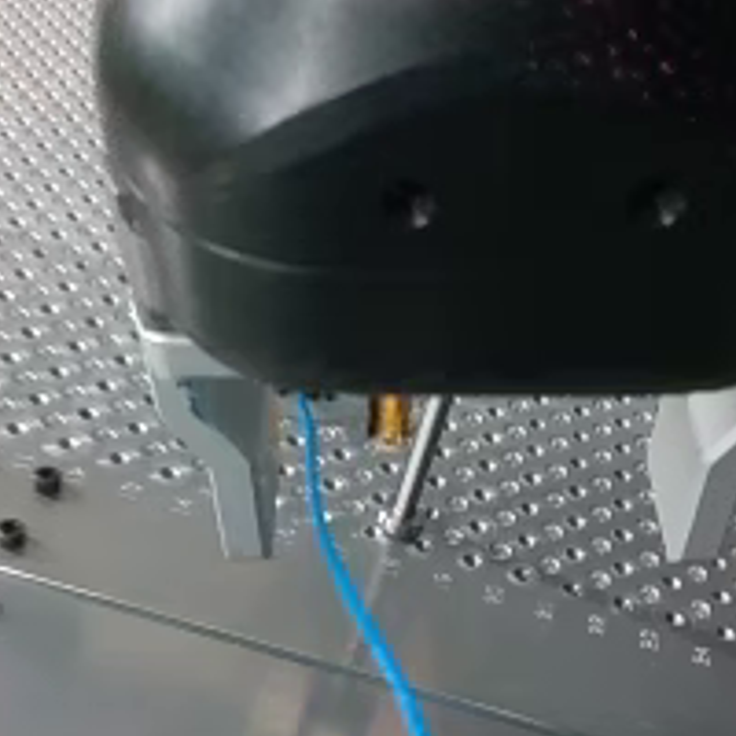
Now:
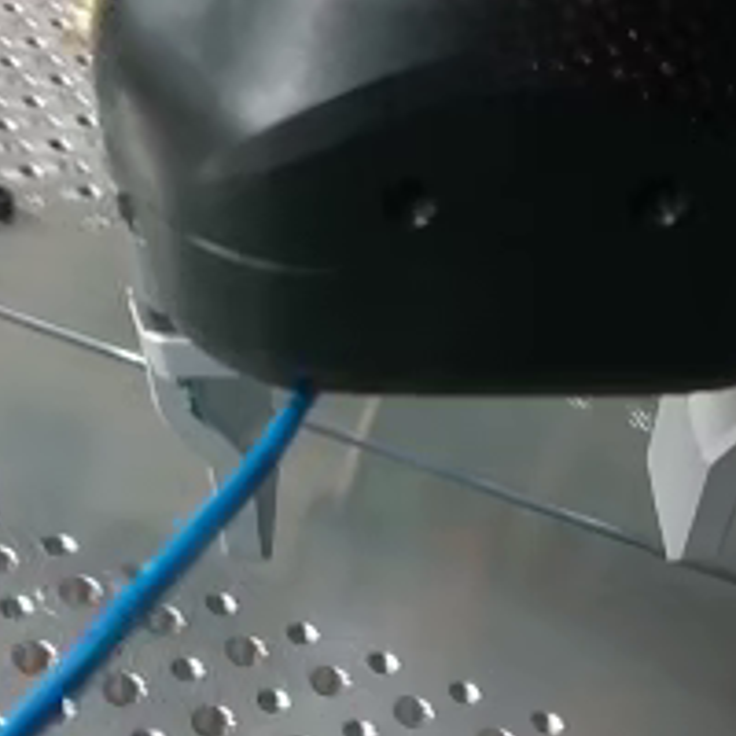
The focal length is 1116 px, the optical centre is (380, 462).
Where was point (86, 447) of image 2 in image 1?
[156, 715]
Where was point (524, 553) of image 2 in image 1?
out of view
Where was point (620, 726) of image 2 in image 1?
out of view
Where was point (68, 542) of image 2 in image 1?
out of view
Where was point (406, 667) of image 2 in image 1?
out of view
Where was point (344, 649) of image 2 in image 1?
out of view
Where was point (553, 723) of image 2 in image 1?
out of view
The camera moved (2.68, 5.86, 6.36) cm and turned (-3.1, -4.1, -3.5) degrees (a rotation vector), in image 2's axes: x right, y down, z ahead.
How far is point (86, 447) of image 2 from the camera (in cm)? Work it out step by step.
Match in image 1: (156, 715)
Lens distortion: small
Without the rotation = (156, 715) rotated by (3.1, 4.1, 3.5) degrees = (227, 638)
Disparity in y = 638 - 447 = 191 px
Pixels from centre = 638 - 462 = 176 px
Depth = (focal length * move down - pixels from centre * move ahead) / disparity = (1116 * 5.86 - 176 * 6.36) / 191 = (6539.76 - 1119.36) / 191 = 5420.4 / 191 = 28.4 cm
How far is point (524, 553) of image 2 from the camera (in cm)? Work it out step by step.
Match in image 1: out of view, so can't triangulate
Depth ~ 29.2 cm
